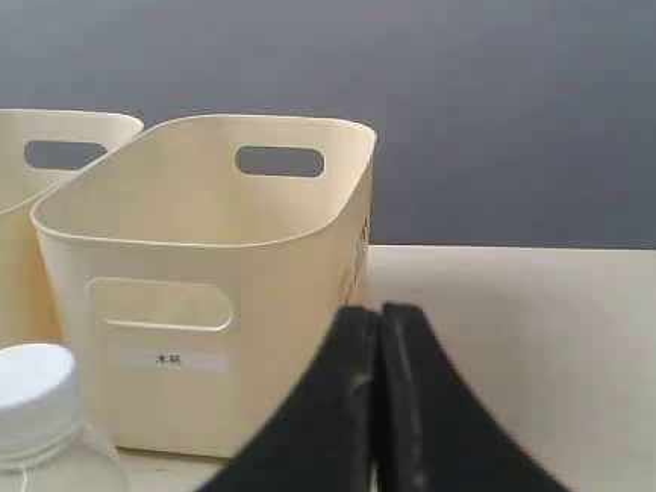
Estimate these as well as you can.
Input: The gripper should point straight at the bottle. How far must it move in each in-plane direction?
Output: 10.9 cm left, 10.6 cm down
Input: What's the forward offset of the bottle from the fingertips along the tool axis?
Output: 9.1 cm
